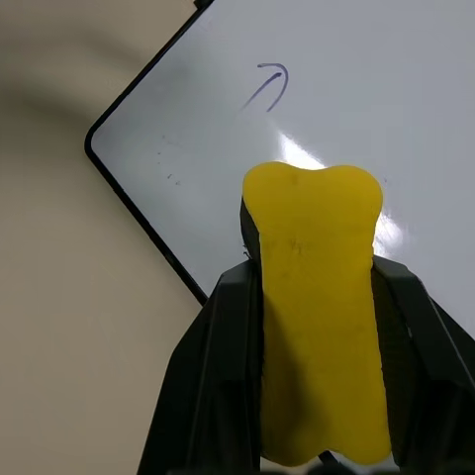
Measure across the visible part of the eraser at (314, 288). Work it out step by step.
True size ≈ 6.4 cm
Edge pixels: (310, 169), (320, 454)
Apparent size = √((320 - 310)² + (454 - 169)²) = 285 px
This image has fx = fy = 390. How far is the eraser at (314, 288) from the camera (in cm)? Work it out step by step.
Depth = focal length × true size / apparent size = 390 × 6.4 / 285 = 8.8 cm
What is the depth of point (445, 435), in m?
0.064
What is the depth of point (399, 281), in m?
0.082
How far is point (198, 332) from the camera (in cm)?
7.2
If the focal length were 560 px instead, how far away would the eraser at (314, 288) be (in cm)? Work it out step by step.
Depth = focal length × true size / apparent size = 560 × 6.4 / 285 = 12.6 cm
